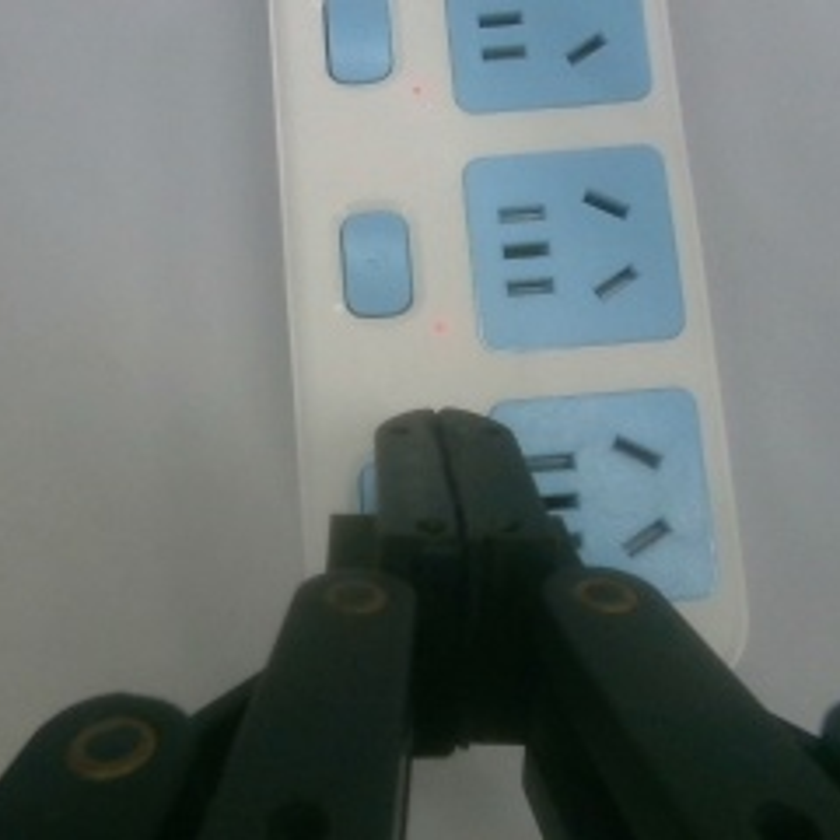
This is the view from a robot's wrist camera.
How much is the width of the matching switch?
0.011 m
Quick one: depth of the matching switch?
0.131 m
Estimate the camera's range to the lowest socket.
0.124 m
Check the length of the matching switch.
0.019 m
